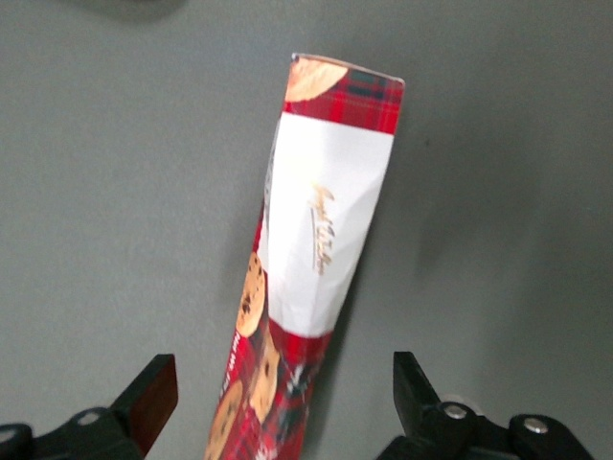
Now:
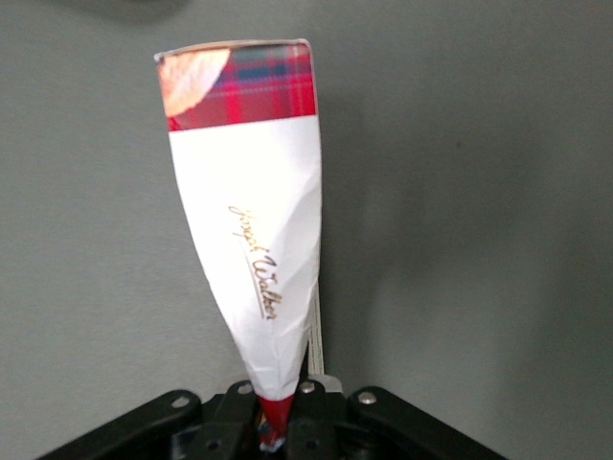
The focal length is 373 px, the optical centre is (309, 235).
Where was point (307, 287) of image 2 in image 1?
moved
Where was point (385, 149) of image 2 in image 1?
hidden
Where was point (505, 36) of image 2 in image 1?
[470, 48]
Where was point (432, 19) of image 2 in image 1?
[405, 29]
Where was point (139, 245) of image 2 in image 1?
[134, 226]
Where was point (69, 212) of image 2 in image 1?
[69, 194]
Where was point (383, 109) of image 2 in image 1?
hidden
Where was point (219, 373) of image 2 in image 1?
[205, 344]
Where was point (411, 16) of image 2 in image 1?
[386, 26]
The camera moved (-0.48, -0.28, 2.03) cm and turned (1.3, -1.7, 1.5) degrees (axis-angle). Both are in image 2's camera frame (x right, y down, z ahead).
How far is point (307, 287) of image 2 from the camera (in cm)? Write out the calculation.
In image 1: it moved, so can't triangulate
Depth by eye ~ 10.2 cm
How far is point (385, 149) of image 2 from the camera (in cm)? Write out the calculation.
In image 1: hidden, so can't triangulate
Depth by eye ~ 18.5 cm
